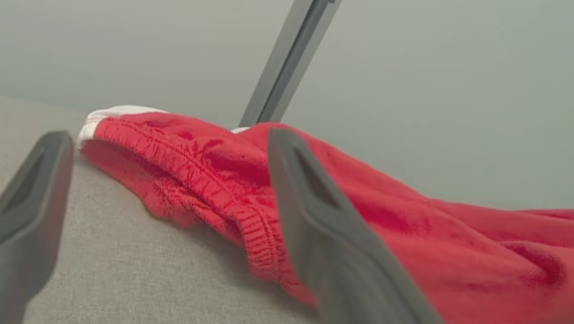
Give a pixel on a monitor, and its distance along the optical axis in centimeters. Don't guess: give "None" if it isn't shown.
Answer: None
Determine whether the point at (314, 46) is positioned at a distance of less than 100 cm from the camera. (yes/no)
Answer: yes
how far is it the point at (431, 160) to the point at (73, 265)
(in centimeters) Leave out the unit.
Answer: 80.5
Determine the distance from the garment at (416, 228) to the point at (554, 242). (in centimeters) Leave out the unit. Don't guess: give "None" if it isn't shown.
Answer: 7.9
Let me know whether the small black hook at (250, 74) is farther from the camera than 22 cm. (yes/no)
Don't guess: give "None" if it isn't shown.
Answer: None
